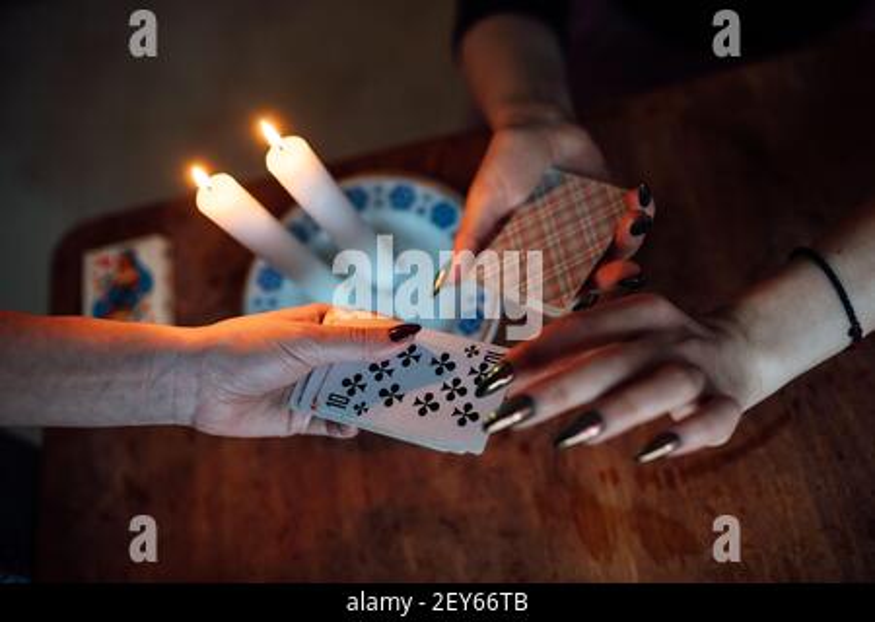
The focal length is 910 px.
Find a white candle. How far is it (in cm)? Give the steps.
Pixel: (261, 232)
Edges: (191, 172), (331, 294)
Apparent size = √((331 - 191)² + (294 - 172)²) = 186 px
Actual size ≈ 10.5 cm
Depth = focal length · actual size / apparent size = 910 · 10.5 / 186 = 51.4 cm
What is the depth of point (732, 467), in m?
0.51
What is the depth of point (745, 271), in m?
0.55
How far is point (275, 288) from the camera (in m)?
0.58
